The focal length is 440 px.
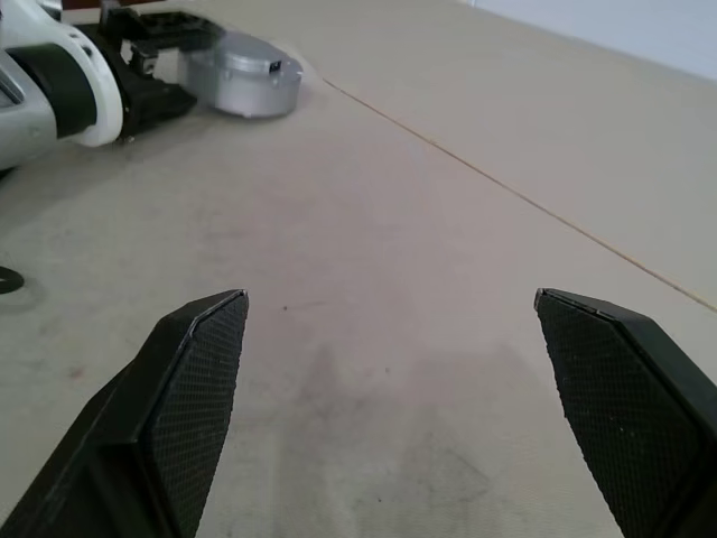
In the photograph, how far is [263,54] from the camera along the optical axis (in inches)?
11.70

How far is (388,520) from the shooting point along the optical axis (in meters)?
0.138

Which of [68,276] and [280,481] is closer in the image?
[280,481]

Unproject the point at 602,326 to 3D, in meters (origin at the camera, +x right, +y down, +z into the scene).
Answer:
(0.044, 0.010, 0.077)

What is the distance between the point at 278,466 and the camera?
0.485 ft

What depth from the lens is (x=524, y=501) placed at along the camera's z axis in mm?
142

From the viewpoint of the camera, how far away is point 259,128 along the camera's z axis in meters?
0.311

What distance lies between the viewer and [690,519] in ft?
0.200

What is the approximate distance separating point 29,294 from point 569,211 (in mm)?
288

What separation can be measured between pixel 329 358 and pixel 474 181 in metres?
0.164

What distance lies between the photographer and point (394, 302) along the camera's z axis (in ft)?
0.663

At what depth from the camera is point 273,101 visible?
1.014ft

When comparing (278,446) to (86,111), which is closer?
(278,446)

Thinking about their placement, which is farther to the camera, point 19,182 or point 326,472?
point 19,182

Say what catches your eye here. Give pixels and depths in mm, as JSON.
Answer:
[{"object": "flat silvery lid", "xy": [254, 53], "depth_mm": 295}]

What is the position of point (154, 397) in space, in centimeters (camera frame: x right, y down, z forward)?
(-2.7, 1.8, 6.0)

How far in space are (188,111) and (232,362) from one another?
28.1 centimetres

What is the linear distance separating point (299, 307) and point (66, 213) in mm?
140
